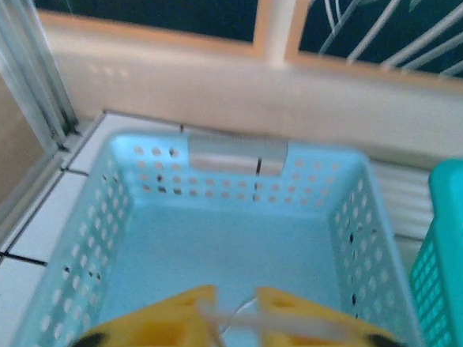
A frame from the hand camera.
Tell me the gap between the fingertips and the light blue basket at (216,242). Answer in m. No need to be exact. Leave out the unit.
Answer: 0.19
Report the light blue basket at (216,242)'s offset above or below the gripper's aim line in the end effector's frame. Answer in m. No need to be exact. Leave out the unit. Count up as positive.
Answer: -0.10
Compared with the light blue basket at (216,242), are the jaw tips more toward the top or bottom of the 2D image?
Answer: bottom
